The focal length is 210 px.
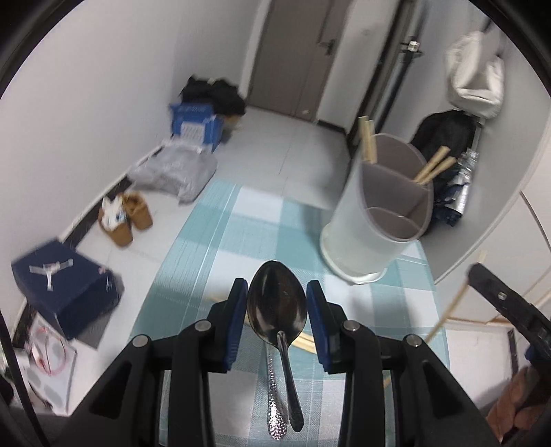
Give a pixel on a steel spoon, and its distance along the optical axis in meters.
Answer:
(277, 311), 0.104 meters

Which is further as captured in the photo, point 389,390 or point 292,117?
point 292,117

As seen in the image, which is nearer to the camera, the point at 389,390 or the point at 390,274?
the point at 389,390

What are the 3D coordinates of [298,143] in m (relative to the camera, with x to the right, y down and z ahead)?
(0.182, -0.749, 1.609)

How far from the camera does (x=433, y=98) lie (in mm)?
541

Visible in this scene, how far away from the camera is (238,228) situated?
0.294 meters

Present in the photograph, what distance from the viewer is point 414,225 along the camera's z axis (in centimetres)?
21.2

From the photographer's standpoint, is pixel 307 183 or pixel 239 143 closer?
pixel 307 183

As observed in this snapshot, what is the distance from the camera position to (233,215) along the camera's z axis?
1.006 feet

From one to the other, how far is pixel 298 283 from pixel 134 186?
1.048 m

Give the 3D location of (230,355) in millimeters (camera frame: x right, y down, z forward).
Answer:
(-17, 45, 70)

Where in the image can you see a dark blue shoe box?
[65,289]

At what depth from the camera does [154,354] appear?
64 millimetres

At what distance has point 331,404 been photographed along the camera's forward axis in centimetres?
16.5

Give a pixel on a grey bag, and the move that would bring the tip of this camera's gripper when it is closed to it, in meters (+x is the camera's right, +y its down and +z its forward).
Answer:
[175,175], offset (-0.400, -0.275, 0.633)

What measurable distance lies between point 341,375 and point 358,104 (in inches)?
96.05

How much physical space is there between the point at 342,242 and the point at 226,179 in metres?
0.915

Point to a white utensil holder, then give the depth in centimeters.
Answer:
[375, 220], 21.0 centimeters

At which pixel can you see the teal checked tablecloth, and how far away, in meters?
(214, 248), 0.262 meters

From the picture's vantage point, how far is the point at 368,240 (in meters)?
0.217

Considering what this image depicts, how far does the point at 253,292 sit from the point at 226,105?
1169 millimetres

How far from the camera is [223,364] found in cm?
6.4
